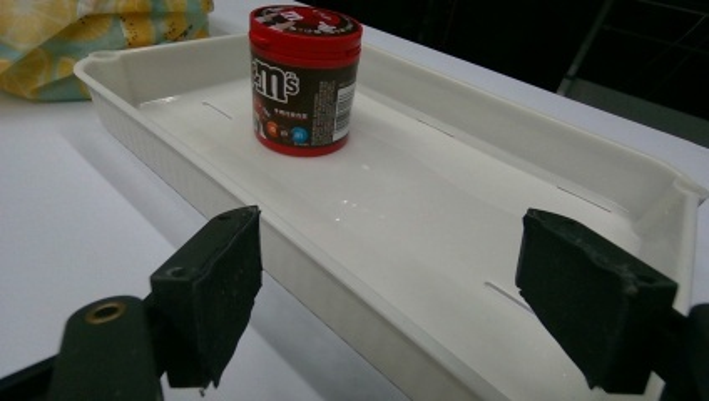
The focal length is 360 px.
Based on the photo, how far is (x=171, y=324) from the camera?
2.48 inches

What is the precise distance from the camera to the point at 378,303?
11.2 centimetres

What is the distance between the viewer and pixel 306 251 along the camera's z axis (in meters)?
0.12

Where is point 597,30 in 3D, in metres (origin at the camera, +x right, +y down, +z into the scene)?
(0.896, -0.623, 1.325)

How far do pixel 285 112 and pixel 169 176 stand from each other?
7.2 cm

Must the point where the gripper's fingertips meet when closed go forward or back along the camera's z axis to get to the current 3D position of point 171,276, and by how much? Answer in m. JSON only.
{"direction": "back", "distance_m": 0.051}

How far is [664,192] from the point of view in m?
0.22

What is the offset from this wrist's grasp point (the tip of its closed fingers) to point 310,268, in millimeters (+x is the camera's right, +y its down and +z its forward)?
(-25, 18, 21)

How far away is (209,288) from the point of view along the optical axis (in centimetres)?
6.6

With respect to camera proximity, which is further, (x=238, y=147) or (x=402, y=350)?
(x=238, y=147)

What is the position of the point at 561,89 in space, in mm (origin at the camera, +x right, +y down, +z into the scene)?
(855, -459, 1492)

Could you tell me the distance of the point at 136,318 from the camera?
0.06 meters

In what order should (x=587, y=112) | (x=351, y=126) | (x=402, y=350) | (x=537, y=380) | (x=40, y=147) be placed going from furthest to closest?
(x=587, y=112), (x=351, y=126), (x=40, y=147), (x=537, y=380), (x=402, y=350)

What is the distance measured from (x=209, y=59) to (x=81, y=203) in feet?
0.50

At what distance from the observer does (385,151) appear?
9.98 inches

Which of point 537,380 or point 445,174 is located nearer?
point 537,380

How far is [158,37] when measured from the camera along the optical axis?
0.855 feet

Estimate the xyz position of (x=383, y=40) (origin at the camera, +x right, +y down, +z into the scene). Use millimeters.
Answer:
(39, -209, 474)

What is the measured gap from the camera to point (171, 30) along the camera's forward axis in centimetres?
26.7

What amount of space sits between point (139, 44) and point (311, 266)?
0.23 meters

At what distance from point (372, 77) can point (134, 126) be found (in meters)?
0.20

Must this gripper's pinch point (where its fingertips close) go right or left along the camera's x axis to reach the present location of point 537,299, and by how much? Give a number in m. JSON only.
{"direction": "right", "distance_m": 0.037}

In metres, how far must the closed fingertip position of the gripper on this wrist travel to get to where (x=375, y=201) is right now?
0.10

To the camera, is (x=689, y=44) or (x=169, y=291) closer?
(x=169, y=291)

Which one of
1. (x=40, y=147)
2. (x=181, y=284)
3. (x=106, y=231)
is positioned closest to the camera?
(x=181, y=284)

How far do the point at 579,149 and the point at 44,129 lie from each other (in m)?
0.34

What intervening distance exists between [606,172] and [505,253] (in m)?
0.10
